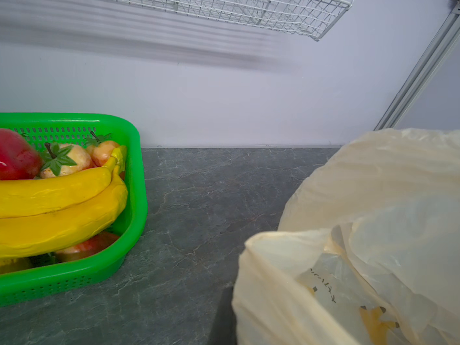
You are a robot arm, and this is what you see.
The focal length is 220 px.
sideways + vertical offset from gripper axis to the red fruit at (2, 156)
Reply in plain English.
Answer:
Needs 23.0 cm left and 0.5 cm up to point at the red fruit at (2, 156).
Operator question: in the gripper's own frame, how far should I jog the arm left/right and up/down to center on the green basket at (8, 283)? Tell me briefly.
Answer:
You'd move 18.3 cm left and 6.8 cm down.
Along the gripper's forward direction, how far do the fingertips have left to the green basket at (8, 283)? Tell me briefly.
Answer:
6.5 cm along the approach axis.
